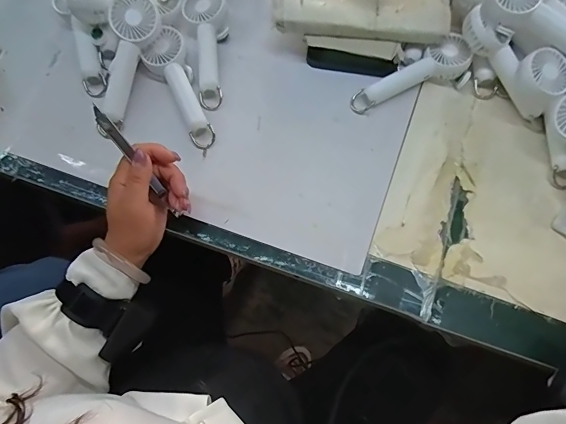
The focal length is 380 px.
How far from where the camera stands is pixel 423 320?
1.323ft

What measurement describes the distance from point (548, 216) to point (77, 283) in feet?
1.712

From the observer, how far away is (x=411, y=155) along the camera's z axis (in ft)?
1.560

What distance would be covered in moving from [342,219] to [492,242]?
173 mm

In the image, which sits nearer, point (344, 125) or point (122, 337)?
point (122, 337)

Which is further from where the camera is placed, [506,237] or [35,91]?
[35,91]

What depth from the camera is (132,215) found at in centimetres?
36.8

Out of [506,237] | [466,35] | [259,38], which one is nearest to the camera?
[506,237]

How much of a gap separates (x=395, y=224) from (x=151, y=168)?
0.892ft

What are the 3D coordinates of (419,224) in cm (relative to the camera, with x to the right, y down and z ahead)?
(15.8, 1.6, 44.0)

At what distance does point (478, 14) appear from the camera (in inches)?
18.51

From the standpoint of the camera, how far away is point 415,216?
1.458 ft

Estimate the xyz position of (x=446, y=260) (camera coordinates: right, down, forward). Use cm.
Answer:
(18.3, 5.5, 42.2)

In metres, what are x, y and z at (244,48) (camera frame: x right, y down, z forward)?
(-0.052, -0.218, 0.539)

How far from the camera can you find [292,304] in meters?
1.114

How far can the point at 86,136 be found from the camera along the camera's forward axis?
0.538m

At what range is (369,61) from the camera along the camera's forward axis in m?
0.514

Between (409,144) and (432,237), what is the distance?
0.403 feet

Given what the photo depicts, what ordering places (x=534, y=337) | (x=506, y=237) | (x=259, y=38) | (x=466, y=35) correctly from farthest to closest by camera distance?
(x=259, y=38), (x=466, y=35), (x=506, y=237), (x=534, y=337)

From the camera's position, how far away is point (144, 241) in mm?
384

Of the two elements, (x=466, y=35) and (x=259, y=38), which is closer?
(x=466, y=35)

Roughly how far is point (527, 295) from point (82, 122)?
1.941 feet

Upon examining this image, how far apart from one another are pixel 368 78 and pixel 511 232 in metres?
0.263
